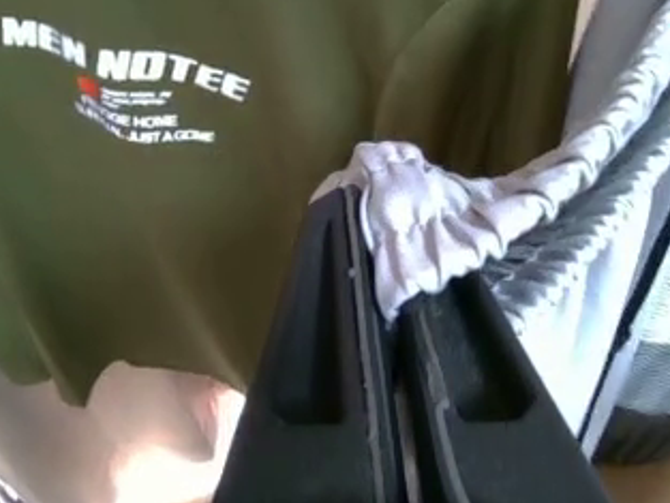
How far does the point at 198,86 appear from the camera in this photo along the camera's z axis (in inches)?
15.43

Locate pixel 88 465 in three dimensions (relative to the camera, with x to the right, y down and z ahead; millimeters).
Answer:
(-325, 280, 901)

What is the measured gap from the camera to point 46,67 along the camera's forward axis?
16.18 inches

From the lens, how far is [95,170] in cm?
46.9

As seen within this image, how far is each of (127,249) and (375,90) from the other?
268 millimetres

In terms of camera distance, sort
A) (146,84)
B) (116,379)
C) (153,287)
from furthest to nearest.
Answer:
(116,379) > (153,287) > (146,84)

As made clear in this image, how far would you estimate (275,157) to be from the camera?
1.351 feet

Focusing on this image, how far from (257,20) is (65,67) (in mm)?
135

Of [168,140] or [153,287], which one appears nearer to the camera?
[168,140]

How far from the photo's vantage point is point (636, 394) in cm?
87.6

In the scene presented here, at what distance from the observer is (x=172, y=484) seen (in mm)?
1017

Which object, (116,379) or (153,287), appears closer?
(153,287)

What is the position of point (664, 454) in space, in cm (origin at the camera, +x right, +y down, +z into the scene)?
(44.6, 27.7, 96.1)

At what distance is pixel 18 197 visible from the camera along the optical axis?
19.40 inches

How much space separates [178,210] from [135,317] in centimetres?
18.5

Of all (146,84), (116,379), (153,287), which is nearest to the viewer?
(146,84)

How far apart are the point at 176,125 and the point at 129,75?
0.039 m

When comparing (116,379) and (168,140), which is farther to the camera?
(116,379)

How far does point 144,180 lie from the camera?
1.514 ft

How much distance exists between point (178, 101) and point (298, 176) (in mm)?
82

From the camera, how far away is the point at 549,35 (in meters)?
0.326

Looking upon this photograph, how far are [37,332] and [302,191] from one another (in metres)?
0.312

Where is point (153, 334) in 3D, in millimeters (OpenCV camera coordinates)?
(-172, 77, 642)
